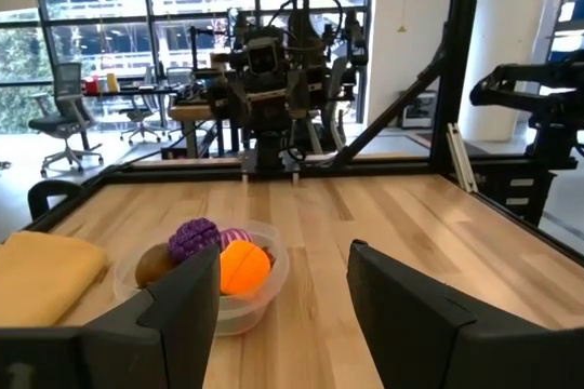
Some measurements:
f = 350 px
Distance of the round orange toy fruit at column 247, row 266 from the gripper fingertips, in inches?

8.1 in.

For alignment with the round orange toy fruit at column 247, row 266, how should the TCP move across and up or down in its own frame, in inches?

Left 0.5 in; down 4.2 in.

